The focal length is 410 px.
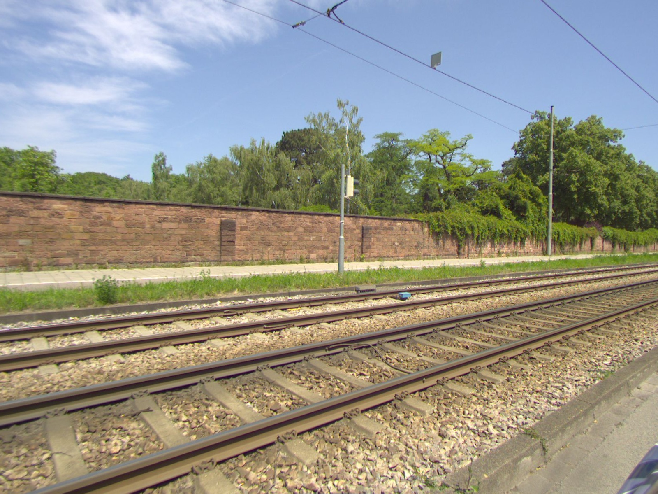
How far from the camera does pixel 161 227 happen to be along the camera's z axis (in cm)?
1336

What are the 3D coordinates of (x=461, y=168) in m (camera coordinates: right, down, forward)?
(14.72, -8.42, 44.82)

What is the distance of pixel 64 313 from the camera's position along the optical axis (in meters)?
6.76

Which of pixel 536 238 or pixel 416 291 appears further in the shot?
pixel 536 238

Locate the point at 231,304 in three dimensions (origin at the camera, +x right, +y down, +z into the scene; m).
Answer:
(-1.97, 1.11, 8.33)

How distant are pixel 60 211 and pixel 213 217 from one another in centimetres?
447

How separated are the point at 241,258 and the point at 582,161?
42.3m

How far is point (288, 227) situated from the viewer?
1643 centimetres

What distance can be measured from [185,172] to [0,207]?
58.8 metres

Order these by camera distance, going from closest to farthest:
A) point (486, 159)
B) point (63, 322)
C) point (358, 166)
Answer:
1. point (63, 322)
2. point (358, 166)
3. point (486, 159)

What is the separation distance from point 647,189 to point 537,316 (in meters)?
65.9

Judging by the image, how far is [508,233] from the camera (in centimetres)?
2773

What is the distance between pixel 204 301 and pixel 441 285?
6765mm

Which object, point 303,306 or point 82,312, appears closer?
point 82,312

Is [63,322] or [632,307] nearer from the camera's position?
[63,322]

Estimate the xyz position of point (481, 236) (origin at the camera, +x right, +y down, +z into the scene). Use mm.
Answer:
(9445, -606, 25024)

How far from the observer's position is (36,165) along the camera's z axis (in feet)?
199

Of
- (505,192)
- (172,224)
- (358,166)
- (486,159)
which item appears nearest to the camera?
(172,224)

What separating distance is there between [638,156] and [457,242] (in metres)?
55.4

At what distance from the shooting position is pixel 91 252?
12.2 metres

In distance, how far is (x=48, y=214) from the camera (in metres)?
11.5

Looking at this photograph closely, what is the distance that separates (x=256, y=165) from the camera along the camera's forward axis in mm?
47629

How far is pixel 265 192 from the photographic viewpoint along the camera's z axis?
49420mm
